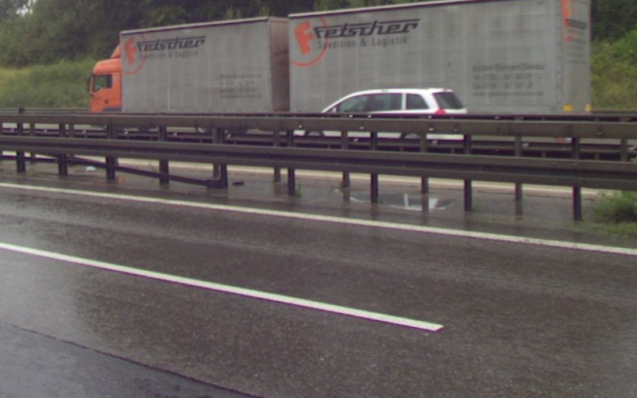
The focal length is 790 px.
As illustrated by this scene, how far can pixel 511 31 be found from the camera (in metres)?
22.0

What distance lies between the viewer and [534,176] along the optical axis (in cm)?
1000

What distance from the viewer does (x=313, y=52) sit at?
82.7 feet

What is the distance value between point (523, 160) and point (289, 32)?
16.8m

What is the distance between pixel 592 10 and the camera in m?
20.9

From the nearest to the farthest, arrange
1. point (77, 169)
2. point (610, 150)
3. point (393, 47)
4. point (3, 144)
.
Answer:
1. point (610, 150)
2. point (3, 144)
3. point (77, 169)
4. point (393, 47)

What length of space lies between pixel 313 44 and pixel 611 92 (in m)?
8.64

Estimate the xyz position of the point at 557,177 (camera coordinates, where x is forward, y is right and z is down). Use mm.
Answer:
(9788, 2668, -273)

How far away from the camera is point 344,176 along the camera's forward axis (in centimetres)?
1296

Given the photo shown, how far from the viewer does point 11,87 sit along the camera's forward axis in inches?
2216

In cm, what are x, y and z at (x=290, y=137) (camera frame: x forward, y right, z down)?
(1396, -50, -103)

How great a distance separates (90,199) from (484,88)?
34.0 ft

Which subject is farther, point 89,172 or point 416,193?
point 89,172

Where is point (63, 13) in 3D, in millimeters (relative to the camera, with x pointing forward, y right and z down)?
(69960, -23542, -16512)

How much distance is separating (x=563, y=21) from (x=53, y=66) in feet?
179

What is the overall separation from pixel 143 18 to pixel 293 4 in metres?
14.2

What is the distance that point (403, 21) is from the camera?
77.2ft

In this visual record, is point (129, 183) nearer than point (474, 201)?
No

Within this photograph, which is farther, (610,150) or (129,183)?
(129,183)

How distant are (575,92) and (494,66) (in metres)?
2.12

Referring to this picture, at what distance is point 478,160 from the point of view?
10264 mm

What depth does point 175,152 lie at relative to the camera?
12.9 m

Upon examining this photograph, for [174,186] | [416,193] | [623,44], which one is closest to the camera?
[416,193]
